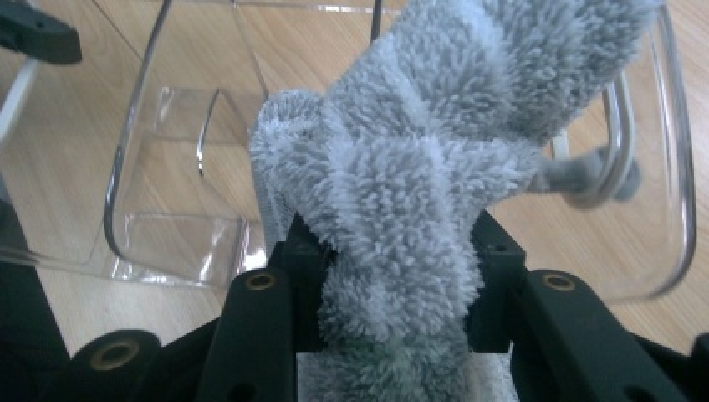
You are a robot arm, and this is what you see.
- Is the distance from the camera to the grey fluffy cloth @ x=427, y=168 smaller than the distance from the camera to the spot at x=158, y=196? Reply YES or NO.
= YES
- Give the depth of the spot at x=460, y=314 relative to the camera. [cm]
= 7.3
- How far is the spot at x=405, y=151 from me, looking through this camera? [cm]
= 7.6
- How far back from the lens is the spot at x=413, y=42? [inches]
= 3.0
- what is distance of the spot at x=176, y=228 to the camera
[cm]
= 24.0
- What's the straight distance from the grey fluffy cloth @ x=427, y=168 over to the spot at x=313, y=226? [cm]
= 2.7
